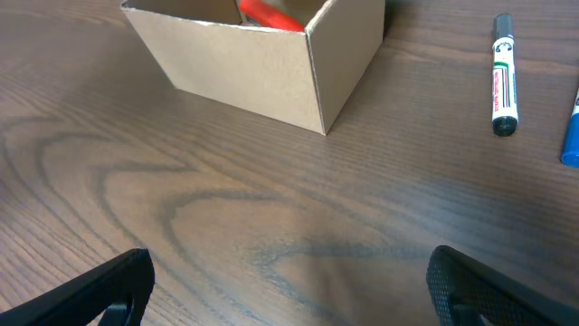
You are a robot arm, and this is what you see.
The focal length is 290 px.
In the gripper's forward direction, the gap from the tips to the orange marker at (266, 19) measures 27.3 cm.
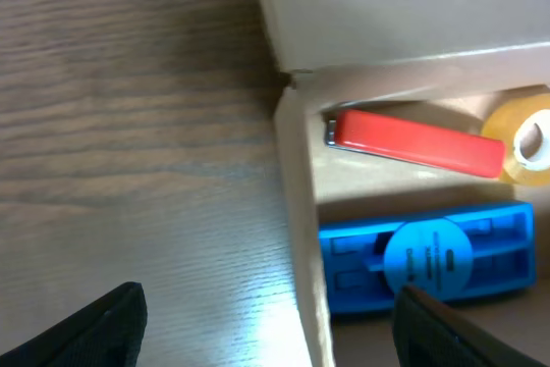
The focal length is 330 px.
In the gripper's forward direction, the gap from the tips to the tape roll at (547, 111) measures 12.2 cm.
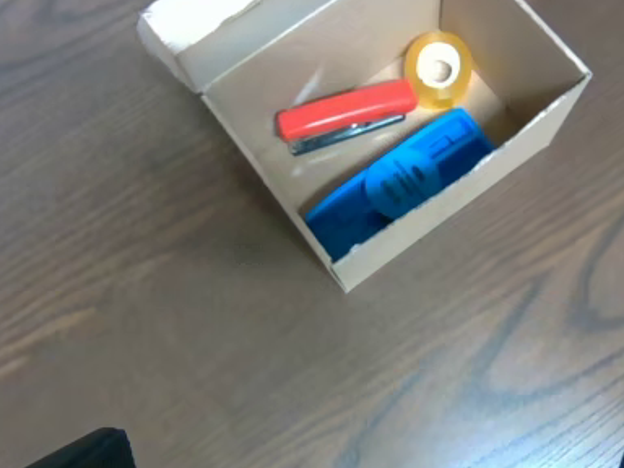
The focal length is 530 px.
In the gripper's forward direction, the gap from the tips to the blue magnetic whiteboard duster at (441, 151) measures 30.2 cm.
